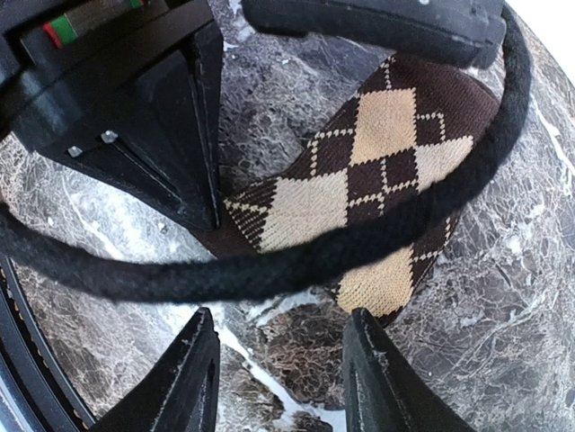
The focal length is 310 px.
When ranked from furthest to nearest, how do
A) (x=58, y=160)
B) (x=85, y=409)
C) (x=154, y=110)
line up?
(x=85, y=409) > (x=58, y=160) > (x=154, y=110)

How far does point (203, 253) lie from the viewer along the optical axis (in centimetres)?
13.7

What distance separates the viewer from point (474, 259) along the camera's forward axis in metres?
0.136

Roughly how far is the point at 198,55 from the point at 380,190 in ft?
0.295

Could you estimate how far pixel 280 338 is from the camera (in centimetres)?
13.2

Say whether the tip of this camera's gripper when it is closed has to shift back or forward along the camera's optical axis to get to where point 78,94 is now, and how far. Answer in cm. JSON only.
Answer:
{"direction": "back", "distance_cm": 3.5}

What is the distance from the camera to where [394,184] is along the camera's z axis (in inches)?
5.02

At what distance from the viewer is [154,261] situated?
13.7 cm

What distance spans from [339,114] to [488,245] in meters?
0.104

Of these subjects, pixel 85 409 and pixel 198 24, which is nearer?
pixel 198 24

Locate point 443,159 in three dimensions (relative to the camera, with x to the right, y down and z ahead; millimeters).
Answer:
(77, -27, 129)

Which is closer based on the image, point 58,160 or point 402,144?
point 58,160

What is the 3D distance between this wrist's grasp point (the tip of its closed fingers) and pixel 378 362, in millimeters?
32

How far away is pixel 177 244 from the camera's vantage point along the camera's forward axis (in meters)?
0.138

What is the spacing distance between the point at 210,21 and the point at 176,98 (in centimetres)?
2.9

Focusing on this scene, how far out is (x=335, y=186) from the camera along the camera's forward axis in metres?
0.128

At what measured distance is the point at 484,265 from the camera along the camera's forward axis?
0.136m

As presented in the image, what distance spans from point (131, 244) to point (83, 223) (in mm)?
32

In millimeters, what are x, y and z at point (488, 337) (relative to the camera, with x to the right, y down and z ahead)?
(113, 64, 130)

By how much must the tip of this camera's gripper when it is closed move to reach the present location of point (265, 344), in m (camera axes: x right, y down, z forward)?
(-0.007, 0.028, 0.051)

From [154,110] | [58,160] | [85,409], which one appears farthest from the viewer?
[85,409]

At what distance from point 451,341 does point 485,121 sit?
0.368 feet

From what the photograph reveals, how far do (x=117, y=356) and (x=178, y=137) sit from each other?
11.7 centimetres

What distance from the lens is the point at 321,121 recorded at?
146 millimetres

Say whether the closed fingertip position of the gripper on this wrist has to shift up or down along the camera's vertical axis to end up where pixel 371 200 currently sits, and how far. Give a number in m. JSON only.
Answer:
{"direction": "up", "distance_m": 0.037}

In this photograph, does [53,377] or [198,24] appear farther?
[53,377]

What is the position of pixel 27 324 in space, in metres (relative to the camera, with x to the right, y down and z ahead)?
(-0.146, 0.063, 0.131)
